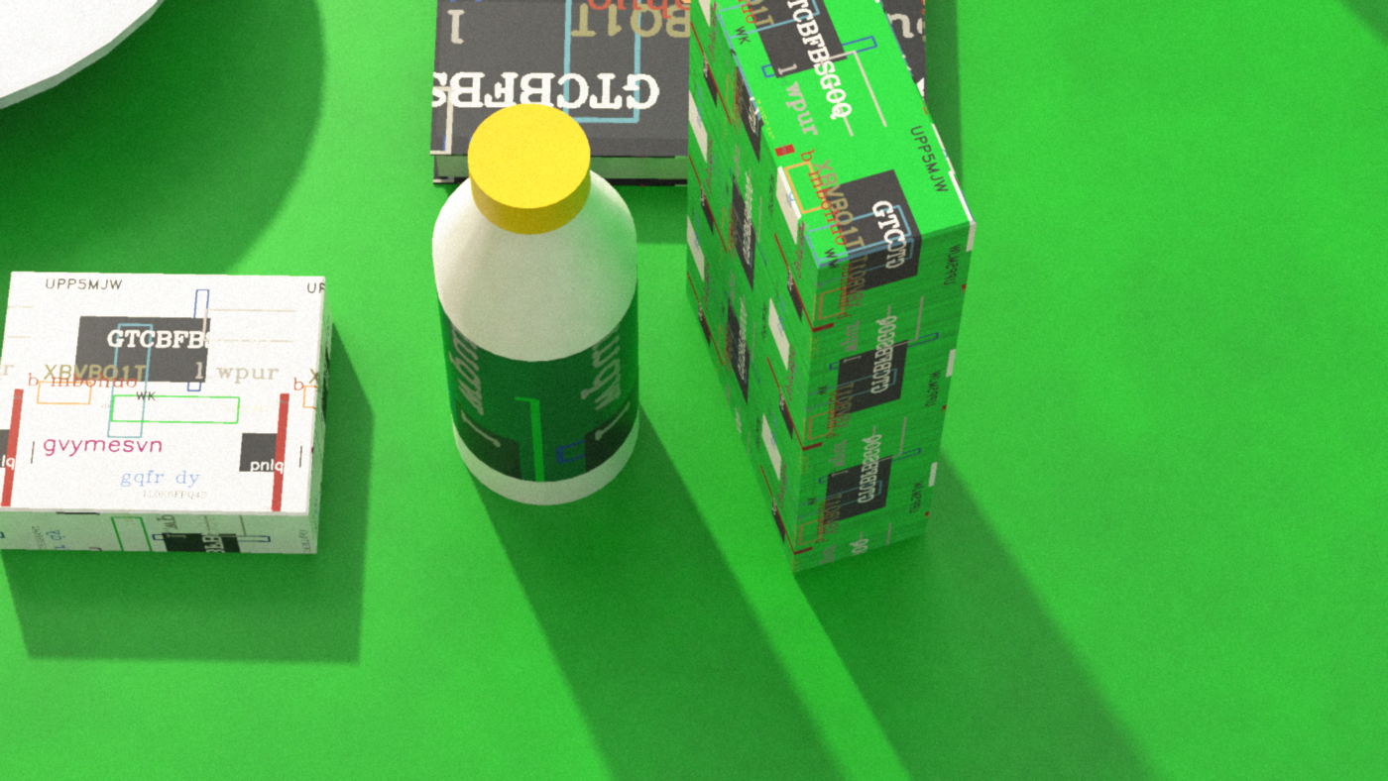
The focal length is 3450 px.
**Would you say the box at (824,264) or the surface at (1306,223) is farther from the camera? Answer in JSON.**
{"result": "surface at (1306,223)"}

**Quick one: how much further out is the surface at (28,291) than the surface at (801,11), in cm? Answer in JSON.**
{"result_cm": 13.1}

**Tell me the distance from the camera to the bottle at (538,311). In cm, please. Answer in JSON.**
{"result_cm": 86.9}

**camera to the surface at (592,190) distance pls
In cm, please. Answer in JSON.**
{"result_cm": 86.6}

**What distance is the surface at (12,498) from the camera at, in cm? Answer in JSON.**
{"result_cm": 93.4}

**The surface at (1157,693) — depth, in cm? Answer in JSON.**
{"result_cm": 93.9}

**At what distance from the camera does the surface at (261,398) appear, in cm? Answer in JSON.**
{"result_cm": 94.9}

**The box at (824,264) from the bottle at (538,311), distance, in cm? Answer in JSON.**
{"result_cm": 9.8}

